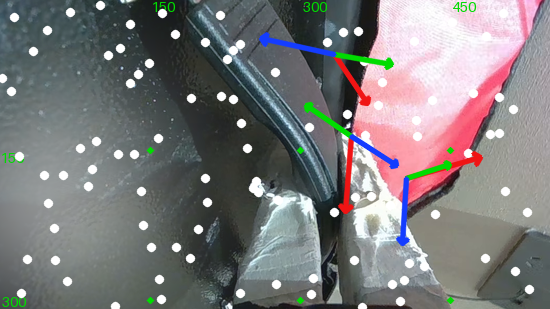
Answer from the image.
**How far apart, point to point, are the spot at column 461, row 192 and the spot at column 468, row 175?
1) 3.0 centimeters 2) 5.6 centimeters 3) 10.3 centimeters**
1

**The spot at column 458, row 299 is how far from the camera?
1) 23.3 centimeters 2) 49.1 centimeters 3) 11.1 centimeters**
2

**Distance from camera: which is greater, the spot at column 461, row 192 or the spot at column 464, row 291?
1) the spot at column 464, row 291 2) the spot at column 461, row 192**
1

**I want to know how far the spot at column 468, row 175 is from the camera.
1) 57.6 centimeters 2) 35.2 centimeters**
2

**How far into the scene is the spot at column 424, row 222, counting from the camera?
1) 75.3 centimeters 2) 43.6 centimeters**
2

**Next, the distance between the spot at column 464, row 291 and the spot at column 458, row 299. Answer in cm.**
1.8 centimeters.

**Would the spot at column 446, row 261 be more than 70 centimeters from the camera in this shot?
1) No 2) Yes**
1

